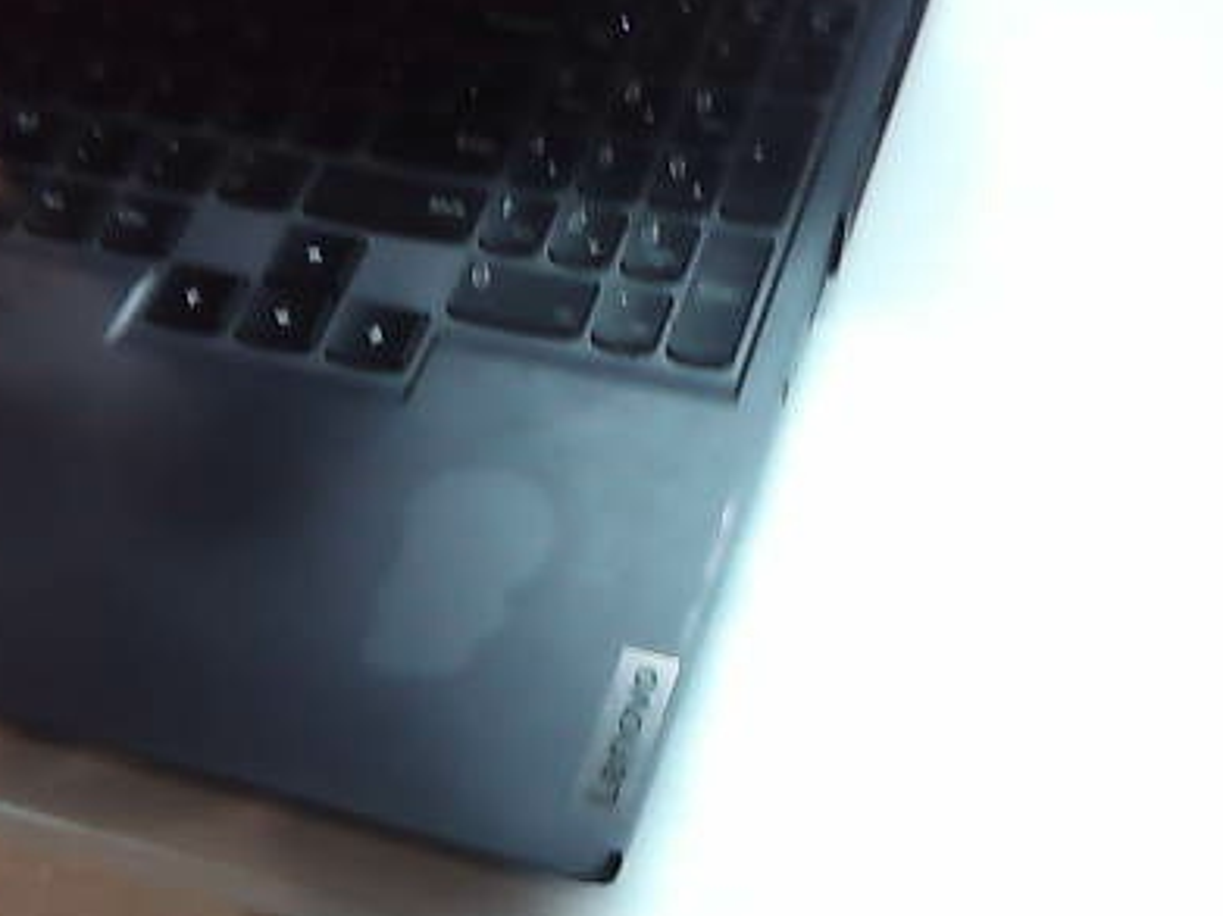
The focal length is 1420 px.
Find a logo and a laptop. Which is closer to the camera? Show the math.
Logo: at (642, 686), depth: about 24.3 cm
Laptop: at (211, 332), depth: about 29.2 cm
Depths: 24.3 < 29.2
Closer: logo
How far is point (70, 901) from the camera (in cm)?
105.8
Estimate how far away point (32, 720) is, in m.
0.253
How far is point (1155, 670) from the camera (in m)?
0.254
